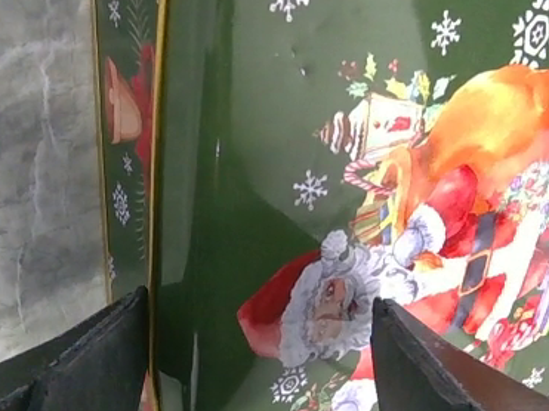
Roughly how far is point (270,95) from point (341,321) in the actual scene (cm)?
Answer: Just about 6.5cm.
Give a pixel on the tin, and its distance along the optical axis in cm. If it isn't there, say "skip".
Answer: (258,71), 10.6cm
Say whether point (543,247) is located less than 40cm from the camera that shot this.
Answer: Yes.
